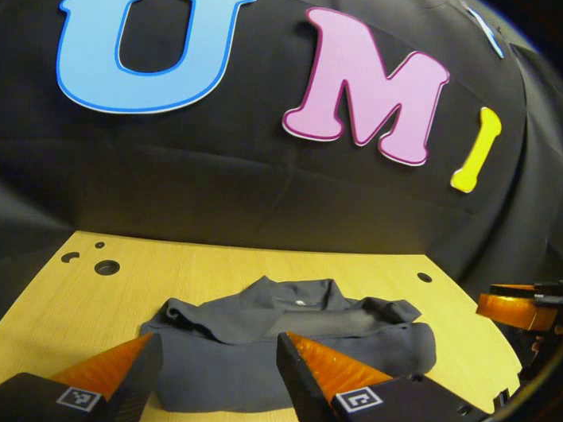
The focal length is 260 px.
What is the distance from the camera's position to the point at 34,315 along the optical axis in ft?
0.75

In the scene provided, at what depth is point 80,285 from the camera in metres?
0.34

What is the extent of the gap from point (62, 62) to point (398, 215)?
2.416 ft

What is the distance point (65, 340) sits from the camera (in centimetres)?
22.3

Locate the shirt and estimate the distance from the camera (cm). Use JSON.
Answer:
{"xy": [226, 370], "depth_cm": 27.9}

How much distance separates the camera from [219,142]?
1.220ft

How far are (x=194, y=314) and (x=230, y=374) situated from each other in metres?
0.12

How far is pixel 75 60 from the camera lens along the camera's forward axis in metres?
0.20

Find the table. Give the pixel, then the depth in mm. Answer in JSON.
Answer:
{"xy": [46, 315], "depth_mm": 244}

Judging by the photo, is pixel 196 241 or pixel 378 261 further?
pixel 378 261

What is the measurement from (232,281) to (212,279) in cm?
4.0

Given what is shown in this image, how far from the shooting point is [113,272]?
15.86 inches

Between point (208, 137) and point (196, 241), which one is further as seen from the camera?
point (196, 241)

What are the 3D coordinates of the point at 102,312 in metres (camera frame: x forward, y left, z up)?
(0.307, 0.281, -0.190)

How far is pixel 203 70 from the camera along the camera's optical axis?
290mm

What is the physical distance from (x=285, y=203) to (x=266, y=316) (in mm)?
241

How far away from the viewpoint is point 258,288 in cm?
45.0

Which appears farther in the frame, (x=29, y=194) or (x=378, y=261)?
(x=378, y=261)

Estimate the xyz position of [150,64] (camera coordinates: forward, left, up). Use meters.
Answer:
(0.258, 0.159, 0.232)
